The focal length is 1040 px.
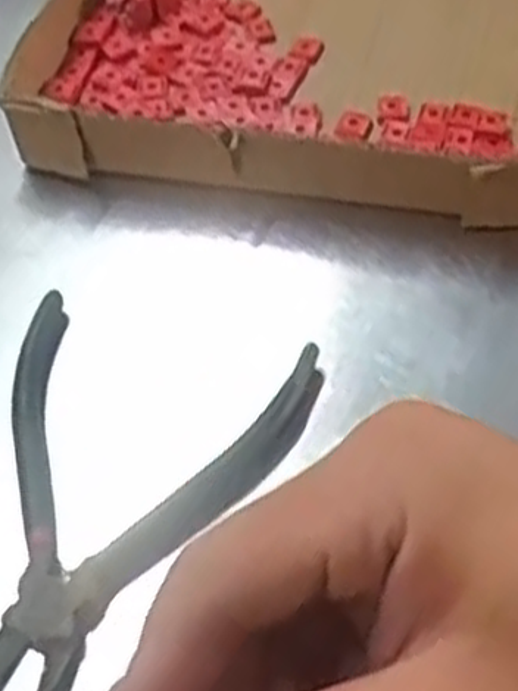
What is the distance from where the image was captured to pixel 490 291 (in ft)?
1.272

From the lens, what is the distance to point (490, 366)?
36.6cm

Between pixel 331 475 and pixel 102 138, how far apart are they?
264 millimetres

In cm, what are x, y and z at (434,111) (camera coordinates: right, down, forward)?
(7.4, -9.8, 43.5)

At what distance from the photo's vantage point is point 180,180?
0.422 metres

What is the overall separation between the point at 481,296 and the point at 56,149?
0.585 feet

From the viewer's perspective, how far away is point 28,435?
353 millimetres

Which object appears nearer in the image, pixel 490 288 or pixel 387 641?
pixel 387 641

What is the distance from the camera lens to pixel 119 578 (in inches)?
12.94

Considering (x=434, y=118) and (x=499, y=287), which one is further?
(x=434, y=118)

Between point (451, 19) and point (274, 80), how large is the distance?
95 mm

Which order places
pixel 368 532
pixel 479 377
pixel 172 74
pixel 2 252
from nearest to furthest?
pixel 368 532 → pixel 479 377 → pixel 2 252 → pixel 172 74

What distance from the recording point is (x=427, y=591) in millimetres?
177

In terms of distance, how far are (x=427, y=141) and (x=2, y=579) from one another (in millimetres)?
233

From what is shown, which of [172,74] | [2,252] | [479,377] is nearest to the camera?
[479,377]

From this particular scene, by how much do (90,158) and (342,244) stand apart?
0.358ft

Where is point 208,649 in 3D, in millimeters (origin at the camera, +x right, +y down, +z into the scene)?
(-9, 53, 181)

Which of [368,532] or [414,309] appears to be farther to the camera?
[414,309]

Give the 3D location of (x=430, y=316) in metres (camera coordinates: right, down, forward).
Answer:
(0.063, -0.011, 0.381)

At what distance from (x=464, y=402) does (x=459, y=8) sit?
0.220m

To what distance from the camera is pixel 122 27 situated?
0.480 metres

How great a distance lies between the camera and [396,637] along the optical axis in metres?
0.180

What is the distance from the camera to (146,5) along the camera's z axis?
0.482m
